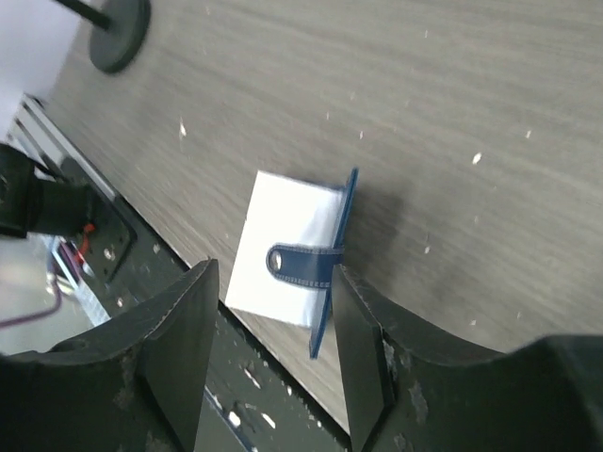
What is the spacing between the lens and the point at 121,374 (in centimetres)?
6.0

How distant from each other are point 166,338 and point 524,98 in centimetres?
24.2

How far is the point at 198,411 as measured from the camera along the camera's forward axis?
11.9 centimetres

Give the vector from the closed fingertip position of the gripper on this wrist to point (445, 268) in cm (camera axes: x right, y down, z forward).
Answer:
(9.7, 0.8, 10.1)

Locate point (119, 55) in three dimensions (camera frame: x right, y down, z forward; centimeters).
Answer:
(-21.5, -20.1, 46.6)

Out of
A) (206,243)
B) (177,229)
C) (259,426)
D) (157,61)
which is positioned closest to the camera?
(259,426)

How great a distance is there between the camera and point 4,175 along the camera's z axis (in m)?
0.36

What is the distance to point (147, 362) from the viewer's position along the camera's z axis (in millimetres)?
72

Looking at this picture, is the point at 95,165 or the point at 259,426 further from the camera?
the point at 95,165

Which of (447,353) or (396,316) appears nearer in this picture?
(447,353)

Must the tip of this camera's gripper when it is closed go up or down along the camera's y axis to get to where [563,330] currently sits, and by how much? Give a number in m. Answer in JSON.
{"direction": "down", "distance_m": 0.036}

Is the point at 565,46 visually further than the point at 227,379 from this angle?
No

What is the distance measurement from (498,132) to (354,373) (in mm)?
197

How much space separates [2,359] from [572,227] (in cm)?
24.9

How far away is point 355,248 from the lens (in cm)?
28.3

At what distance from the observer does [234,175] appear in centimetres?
35.5

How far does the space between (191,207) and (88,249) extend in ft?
0.54

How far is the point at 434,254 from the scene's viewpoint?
0.833 ft

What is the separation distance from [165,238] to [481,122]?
0.952ft

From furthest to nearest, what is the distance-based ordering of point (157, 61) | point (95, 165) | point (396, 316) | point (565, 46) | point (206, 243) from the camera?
point (95, 165), point (157, 61), point (206, 243), point (565, 46), point (396, 316)

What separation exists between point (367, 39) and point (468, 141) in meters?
0.11

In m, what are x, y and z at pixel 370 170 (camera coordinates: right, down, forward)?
(0.047, -0.038, 0.285)

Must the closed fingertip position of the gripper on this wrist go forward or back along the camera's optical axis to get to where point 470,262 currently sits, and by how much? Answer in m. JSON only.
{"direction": "forward", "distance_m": 0.093}

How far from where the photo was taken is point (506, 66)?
0.25 metres

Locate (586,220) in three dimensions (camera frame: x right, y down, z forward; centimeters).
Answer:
(14.6, -0.3, 21.6)

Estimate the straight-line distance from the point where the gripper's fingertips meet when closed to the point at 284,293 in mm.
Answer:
133

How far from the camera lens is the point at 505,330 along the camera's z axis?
228 mm
